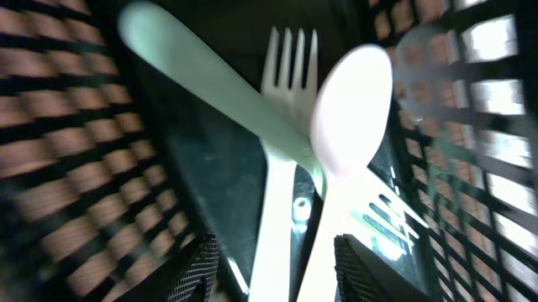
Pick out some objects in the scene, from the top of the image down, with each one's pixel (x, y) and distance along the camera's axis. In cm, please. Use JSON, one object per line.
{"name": "pale green plastic knife", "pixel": [148, 29], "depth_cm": 11.5}
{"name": "black mesh basket", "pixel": [90, 209], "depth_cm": 8.2}
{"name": "white plastic fork", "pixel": [270, 279], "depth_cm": 14.6}

